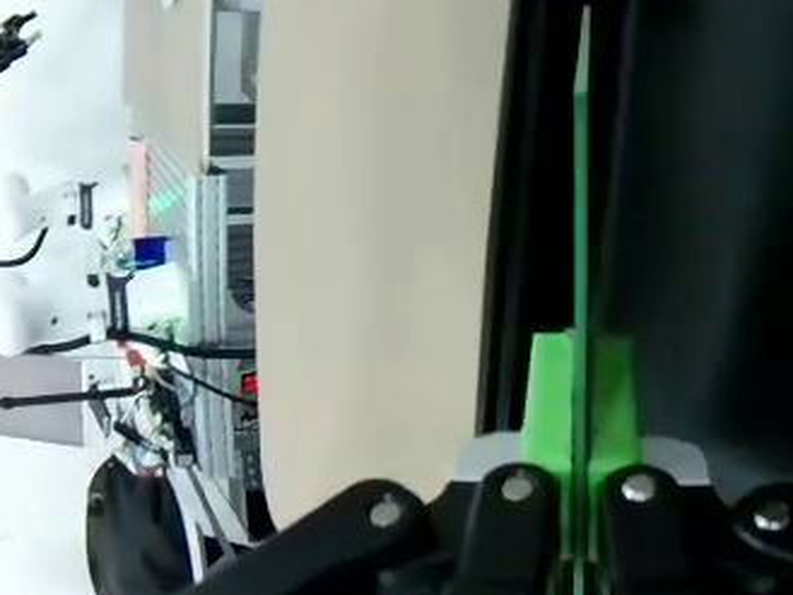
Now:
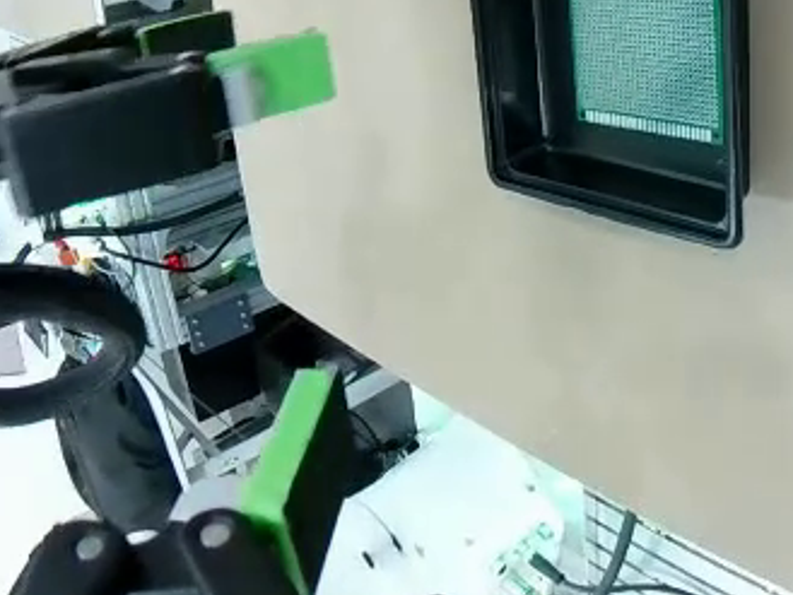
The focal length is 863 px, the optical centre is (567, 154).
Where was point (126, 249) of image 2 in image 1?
[190, 369]
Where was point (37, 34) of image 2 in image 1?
[151, 120]
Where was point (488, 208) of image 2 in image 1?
hidden
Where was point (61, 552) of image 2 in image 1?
on the gripper
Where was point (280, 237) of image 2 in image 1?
[286, 461]
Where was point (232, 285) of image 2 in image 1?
hidden
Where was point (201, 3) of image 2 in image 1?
hidden
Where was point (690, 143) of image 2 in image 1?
out of view
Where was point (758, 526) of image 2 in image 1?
out of view
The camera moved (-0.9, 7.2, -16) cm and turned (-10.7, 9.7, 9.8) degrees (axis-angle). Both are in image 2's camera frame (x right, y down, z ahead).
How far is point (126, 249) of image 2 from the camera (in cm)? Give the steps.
In image 1: (190, 369)
Lens distortion: too large to triangulate
Depth ~ 151.6 cm
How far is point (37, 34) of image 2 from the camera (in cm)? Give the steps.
In image 1: (151, 120)
Lens distortion: too large to triangulate
Depth ~ 166.7 cm
